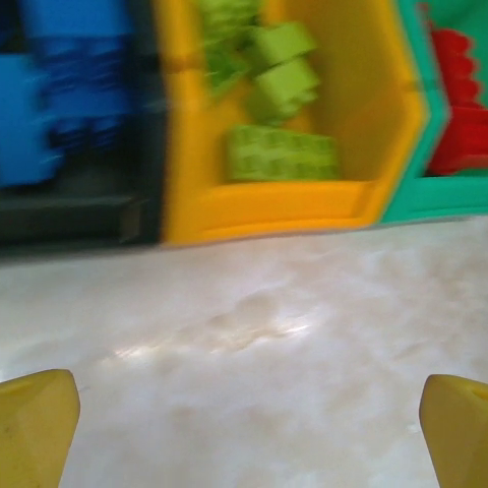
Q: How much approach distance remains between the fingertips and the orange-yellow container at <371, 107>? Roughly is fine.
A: 15 cm in the pointing direction.
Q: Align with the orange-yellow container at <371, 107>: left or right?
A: From what I can see, right.
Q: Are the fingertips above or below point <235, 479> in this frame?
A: The fingertips appear above point <235, 479> in the frame.
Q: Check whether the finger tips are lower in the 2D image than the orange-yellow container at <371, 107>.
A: Yes.
